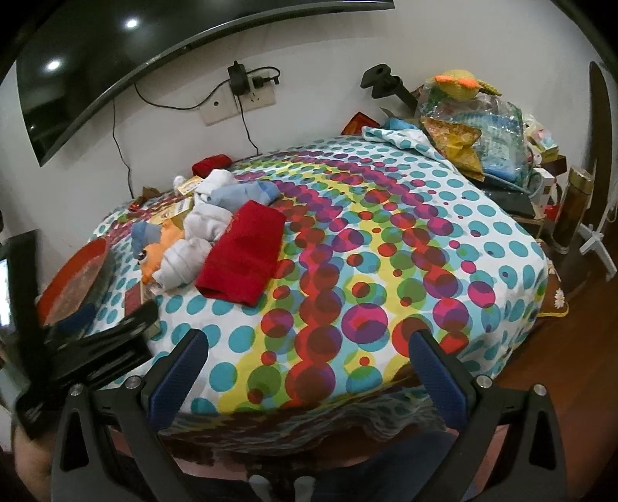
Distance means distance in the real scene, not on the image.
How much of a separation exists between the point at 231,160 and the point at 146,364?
48.5 cm

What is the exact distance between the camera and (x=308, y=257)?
229 mm

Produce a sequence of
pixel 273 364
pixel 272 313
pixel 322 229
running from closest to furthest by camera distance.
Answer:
pixel 273 364
pixel 272 313
pixel 322 229

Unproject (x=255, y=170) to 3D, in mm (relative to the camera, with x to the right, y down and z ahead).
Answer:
(-105, -184, 448)

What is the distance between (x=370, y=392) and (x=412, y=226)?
0.166 m

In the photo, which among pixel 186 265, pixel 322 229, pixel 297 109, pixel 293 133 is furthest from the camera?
pixel 293 133

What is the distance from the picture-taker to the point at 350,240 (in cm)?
23.0

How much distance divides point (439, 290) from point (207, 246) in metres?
0.227

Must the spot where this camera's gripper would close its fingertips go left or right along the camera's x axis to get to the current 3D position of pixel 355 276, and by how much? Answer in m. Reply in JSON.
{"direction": "right", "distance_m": 0.039}

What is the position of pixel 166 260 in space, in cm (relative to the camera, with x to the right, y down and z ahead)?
(-14.7, -0.1, 21.6)

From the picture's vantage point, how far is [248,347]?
171mm

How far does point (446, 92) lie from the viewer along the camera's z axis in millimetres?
346

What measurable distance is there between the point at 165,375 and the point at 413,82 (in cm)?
66.7

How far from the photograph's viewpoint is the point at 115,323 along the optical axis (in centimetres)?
22.1

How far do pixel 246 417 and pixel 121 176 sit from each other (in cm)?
68.1

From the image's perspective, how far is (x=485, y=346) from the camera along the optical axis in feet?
0.496

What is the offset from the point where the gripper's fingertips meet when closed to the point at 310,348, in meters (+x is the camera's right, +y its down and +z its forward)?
(0.000, 0.025, 0.032)

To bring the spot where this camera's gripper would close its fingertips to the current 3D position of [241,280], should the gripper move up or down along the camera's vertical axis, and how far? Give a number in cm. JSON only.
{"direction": "up", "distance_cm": 2.1}

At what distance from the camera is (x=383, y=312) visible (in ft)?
0.553

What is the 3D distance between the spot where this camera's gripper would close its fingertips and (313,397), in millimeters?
54

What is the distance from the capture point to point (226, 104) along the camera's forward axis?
42.4 cm

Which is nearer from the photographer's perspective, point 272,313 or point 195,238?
point 272,313

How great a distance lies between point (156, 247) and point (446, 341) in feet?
0.975

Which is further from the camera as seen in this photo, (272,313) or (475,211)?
(475,211)

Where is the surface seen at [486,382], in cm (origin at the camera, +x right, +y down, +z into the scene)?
(6.3, 4.3, 5.8)

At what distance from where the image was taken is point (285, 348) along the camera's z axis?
166 millimetres

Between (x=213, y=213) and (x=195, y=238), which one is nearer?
(x=195, y=238)
